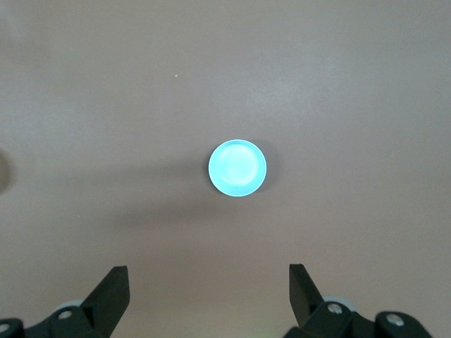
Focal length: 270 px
how far is the light blue bowl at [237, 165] in front of gripper along the direction its pointing
Answer in mm. Answer in a sentence.
Answer: The light blue bowl is 446 millimetres ahead.
What lateral offset do the fingertips have to make up to be aligned with the light blue bowl (mm)? Tell me briefly.
Answer: Probably 37 millimetres right.
